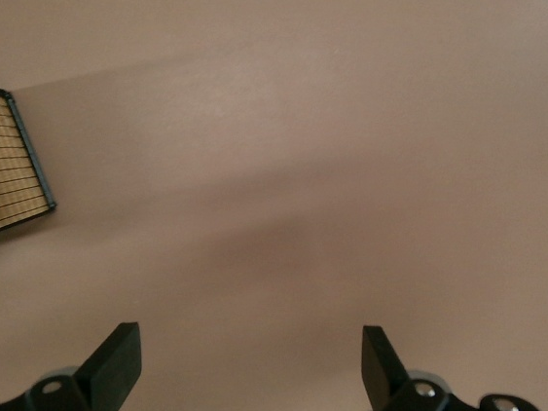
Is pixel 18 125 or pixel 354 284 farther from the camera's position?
pixel 354 284

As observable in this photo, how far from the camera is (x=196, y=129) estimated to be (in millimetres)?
494

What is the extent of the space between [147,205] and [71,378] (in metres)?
0.416

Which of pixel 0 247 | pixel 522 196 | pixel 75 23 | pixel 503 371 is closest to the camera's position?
pixel 75 23

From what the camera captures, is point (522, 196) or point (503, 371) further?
point (503, 371)

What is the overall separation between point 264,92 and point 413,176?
0.238m

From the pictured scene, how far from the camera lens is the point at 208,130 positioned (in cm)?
49.6

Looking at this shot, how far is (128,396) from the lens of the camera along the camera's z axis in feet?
1.835

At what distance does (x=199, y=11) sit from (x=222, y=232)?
28.8 centimetres

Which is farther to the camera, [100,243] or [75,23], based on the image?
[100,243]

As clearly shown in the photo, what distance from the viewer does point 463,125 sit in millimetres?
519

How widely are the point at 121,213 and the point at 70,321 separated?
173 mm

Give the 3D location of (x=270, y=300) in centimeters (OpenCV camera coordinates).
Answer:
(-0.5, 13.7, 54.7)

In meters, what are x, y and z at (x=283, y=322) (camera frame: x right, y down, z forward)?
(0.014, 0.171, 0.555)

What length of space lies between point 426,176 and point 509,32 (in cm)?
22.4

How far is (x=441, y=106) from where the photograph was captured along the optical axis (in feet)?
1.678

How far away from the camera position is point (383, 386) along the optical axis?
11.8 centimetres

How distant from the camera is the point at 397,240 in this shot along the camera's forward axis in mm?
543

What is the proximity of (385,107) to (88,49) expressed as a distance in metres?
0.392

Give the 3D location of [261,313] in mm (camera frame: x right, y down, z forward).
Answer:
(-18, 155, 549)

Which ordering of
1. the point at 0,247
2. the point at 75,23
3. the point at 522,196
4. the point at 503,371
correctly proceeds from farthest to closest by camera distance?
the point at 503,371, the point at 522,196, the point at 0,247, the point at 75,23

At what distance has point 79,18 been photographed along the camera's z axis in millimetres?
459

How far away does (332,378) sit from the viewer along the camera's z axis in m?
0.578
